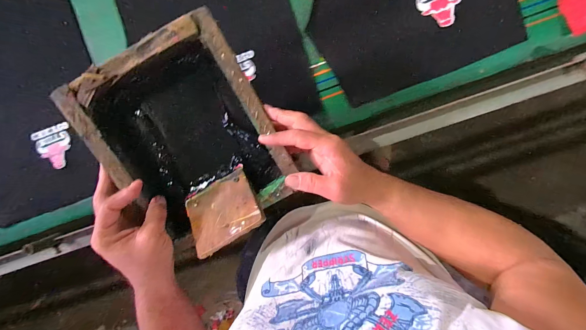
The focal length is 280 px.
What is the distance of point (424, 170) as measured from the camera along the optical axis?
52.2 cm

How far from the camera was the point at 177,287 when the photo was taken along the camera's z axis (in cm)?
39.9

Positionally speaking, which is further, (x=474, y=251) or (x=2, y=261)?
(x=2, y=261)

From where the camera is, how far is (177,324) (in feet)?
1.304

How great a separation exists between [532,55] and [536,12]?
6.9 centimetres

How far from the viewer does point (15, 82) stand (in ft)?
2.182

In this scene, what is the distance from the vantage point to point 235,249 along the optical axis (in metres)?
0.465

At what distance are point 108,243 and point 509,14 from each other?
730 millimetres

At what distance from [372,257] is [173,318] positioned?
0.293 m

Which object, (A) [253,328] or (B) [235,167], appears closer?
(A) [253,328]

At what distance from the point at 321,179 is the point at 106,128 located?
0.289 m

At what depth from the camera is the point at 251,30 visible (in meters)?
0.610

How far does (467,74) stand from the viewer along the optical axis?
0.503 metres

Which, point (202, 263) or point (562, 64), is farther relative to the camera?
point (562, 64)

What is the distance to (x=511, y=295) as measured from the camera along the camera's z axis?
27.9 centimetres

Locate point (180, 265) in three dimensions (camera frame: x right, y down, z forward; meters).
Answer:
(-0.164, 0.146, 0.402)

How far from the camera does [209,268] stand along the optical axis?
1.426 ft

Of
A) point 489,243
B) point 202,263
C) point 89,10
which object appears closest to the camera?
point 489,243

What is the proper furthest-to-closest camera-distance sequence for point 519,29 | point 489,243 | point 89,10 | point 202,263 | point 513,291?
point 89,10 > point 519,29 > point 202,263 > point 489,243 > point 513,291

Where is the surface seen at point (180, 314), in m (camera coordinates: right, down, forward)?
(-0.164, 0.216, 0.401)

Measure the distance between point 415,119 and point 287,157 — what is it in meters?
0.283

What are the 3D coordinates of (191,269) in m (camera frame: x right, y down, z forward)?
(-0.153, 0.157, 0.415)

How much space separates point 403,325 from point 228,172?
0.288 m
